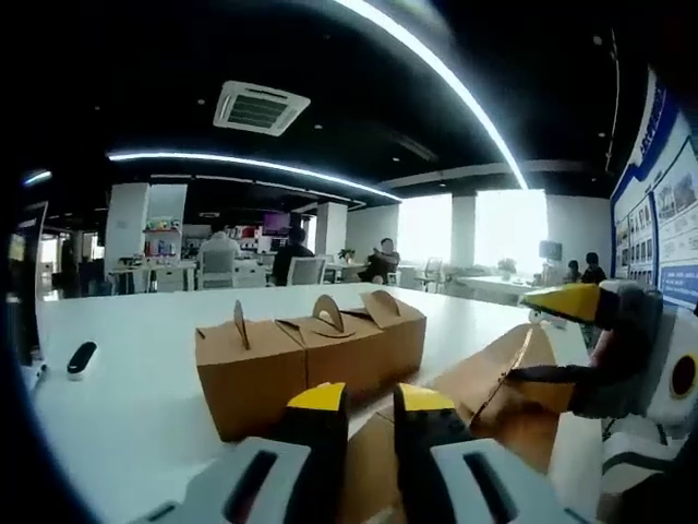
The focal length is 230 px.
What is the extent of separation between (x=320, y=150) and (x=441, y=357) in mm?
3673

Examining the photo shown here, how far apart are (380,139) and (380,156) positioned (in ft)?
1.870

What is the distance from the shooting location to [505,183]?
361.8cm

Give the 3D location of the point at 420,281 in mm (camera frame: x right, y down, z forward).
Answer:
(1053, -11, 4391)

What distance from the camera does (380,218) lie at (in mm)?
5529

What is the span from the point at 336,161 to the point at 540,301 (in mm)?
4149

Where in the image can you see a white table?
(131, 371)

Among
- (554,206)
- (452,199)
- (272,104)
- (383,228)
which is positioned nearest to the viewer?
(272,104)

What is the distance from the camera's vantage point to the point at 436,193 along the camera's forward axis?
463.1cm

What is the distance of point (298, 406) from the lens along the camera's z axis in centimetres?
8.3

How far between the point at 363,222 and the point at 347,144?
2.828 metres

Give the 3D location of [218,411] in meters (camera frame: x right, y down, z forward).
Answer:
(-0.122, 0.107, 0.139)

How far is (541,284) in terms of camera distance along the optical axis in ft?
6.489

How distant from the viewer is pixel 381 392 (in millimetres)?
265

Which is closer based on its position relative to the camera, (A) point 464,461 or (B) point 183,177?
(A) point 464,461

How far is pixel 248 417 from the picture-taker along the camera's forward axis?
0.516ft

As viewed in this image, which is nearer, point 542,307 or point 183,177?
point 542,307

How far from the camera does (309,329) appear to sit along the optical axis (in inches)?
9.18
